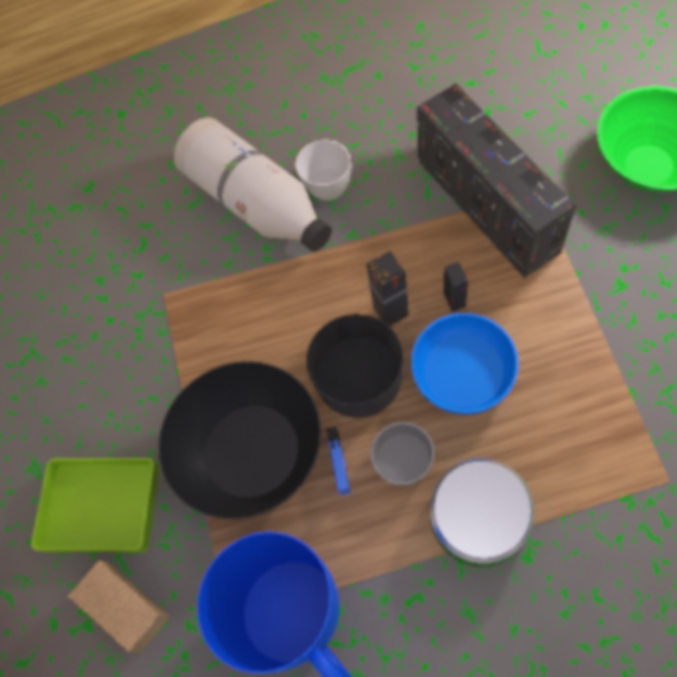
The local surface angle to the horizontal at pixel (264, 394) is 51 degrees.
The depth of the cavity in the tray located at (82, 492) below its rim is 1.4 cm.
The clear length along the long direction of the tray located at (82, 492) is 8.9 cm.
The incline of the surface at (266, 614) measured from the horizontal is 0 degrees.
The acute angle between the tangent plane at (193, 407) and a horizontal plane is 60 degrees.
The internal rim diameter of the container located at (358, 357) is 8.3 cm.
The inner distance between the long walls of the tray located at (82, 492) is 7.4 cm.
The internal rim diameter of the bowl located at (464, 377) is 9.0 cm.
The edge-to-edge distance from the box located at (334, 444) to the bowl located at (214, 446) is 1.0 cm.
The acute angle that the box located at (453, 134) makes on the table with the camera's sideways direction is 56 degrees.
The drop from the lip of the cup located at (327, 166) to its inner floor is 3.7 cm.
